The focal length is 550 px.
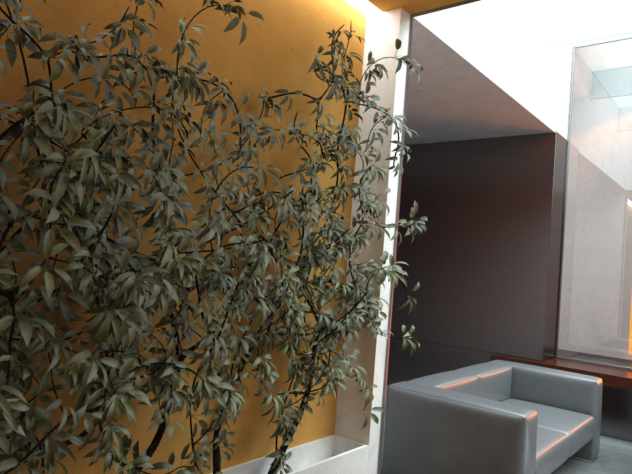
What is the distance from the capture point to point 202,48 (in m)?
2.46

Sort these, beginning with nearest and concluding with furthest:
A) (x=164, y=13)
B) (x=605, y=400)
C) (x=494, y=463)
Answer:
(x=164, y=13) < (x=494, y=463) < (x=605, y=400)

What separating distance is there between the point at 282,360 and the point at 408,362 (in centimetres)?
398

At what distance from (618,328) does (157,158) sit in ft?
17.7

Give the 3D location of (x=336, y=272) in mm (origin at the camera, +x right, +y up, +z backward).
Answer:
(105, -187, -2877)

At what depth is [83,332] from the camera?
1.54 m

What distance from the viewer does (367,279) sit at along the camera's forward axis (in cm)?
297

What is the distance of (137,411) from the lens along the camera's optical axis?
2.26m

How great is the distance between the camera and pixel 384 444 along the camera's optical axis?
3618 mm

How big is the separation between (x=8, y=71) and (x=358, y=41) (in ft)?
6.99

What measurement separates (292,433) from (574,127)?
5031 millimetres

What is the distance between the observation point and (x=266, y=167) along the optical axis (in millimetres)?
2800

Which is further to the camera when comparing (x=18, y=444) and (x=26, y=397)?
(x=26, y=397)

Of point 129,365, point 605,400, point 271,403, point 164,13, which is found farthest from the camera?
point 605,400

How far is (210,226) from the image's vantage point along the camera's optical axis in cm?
199

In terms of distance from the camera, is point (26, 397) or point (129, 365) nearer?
point (129, 365)

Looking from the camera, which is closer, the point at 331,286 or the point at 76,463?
the point at 76,463

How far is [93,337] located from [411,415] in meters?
2.42

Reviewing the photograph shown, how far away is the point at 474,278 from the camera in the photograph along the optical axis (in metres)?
6.18

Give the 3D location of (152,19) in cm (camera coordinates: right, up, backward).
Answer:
(-68, 90, -226)

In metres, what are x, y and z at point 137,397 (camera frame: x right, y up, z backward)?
(-0.53, -0.48, -1.63)

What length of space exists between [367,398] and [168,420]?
1.25m

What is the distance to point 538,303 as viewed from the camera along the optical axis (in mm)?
5713
